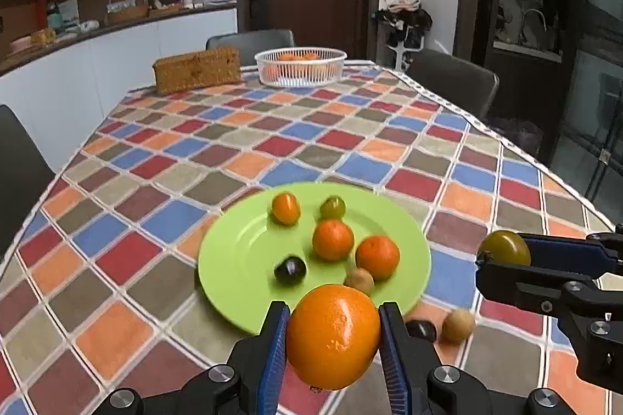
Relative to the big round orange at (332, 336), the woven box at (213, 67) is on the left in the image.
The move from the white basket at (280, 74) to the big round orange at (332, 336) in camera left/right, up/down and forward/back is 5.6 in right, 17.3 in down and 28.8 in back.
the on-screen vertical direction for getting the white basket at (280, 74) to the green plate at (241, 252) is down
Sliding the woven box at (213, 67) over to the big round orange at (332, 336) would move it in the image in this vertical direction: down.
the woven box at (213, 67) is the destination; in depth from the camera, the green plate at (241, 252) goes farther
